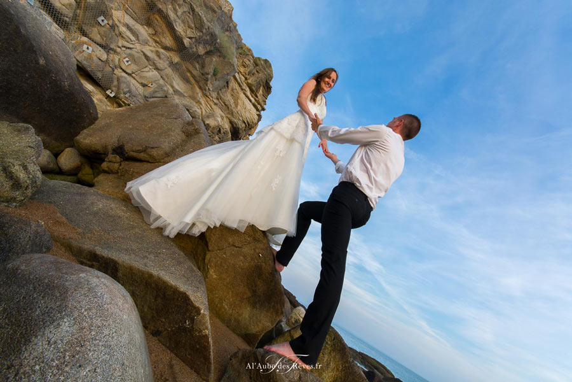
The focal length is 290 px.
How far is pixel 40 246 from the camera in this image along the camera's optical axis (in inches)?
89.0

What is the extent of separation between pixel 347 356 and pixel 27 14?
21.0 feet

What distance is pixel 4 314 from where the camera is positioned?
1529 millimetres

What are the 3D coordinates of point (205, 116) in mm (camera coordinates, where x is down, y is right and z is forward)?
(-4778, -5144, 18469)

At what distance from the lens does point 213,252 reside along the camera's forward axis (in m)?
3.46

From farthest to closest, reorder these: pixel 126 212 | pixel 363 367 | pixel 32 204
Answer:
1. pixel 363 367
2. pixel 126 212
3. pixel 32 204

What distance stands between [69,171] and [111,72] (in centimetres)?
896

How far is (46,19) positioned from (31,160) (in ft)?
14.9

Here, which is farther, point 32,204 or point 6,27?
point 6,27

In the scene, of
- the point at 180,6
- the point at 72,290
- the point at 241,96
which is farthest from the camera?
the point at 241,96

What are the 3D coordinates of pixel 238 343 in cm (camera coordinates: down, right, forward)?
(167, -53, 316)

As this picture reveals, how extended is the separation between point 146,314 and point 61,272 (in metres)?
0.93

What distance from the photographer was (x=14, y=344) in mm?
1413

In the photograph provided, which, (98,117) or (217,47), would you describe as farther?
(217,47)

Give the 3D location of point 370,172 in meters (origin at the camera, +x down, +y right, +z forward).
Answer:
(-0.20, 0.90, 3.05)

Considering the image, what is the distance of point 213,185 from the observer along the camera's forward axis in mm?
3471

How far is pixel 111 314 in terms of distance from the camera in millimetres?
1716

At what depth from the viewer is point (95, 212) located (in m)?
3.21

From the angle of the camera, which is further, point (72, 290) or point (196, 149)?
point (196, 149)

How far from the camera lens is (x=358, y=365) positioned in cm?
385

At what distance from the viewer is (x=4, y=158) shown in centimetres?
268

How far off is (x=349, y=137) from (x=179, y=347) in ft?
8.67

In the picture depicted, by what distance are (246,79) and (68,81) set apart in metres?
21.6
